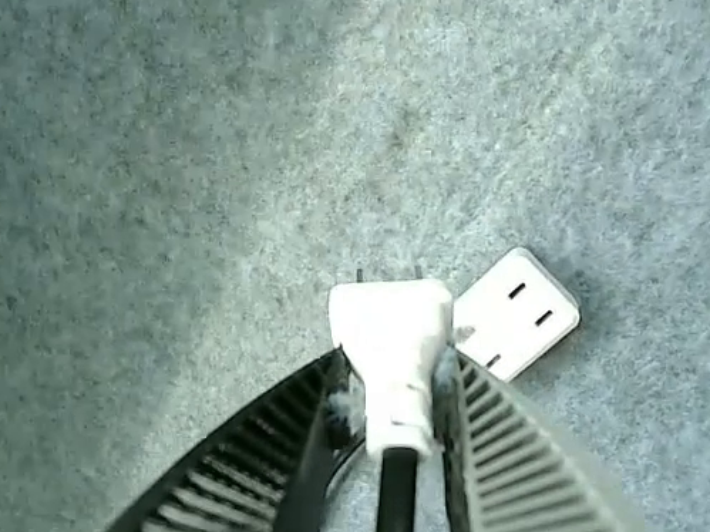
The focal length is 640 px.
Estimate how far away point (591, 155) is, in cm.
20.0
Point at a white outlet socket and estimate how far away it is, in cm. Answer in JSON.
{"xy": [520, 310], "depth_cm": 20.0}
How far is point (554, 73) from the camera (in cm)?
19.4
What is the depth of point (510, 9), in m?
0.190
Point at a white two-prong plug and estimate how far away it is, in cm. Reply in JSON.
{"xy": [391, 342], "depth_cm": 12.4}
